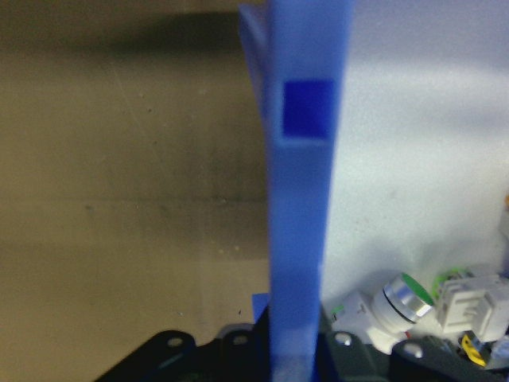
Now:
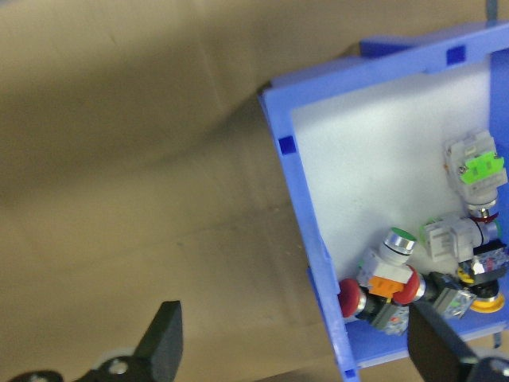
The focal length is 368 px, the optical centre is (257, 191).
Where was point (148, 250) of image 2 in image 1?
[46, 203]
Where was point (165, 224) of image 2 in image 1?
[75, 178]
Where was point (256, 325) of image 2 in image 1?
[160, 316]
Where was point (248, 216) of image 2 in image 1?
[185, 198]
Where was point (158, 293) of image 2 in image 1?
[48, 255]
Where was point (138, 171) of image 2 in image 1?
[54, 102]
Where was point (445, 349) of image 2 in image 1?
on the gripper
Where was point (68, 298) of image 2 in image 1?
out of view
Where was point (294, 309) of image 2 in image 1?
[208, 310]
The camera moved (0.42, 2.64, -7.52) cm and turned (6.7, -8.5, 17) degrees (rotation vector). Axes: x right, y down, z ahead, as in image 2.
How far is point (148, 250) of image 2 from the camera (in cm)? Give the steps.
In image 1: (46, 203)
Lens distortion: small
Corrected for the turn = (46, 203) rotated by (-6.7, 8.5, -17) degrees = (127, 294)
Shift in y = 294 - 250 = 44 px
Pixels from centre = 294 - 191 = 103 px
Depth = (focal length * move down - pixels from centre * move ahead) / shift = (368 * 2.64 - 103 * (-7.52)) / 44 = (971.52 - (-774.56)) / 44 = 1746.08 / 44 = 39.7 cm
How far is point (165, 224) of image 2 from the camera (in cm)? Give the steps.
In image 1: (75, 178)
Lens distortion: small
Corrected for the turn = (75, 178) rotated by (-6.7, 8.5, -17) degrees = (147, 264)
Shift in y = 264 - 224 = 40 px
Pixels from centre = 264 - 191 = 73 px
Depth = (focal length * move down - pixels from centre * move ahead) / shift = (368 * 2.64 - 73 * (-7.52)) / 40 = (971.52 - (-548.96)) / 40 = 1520.48 / 40 = 38.0 cm
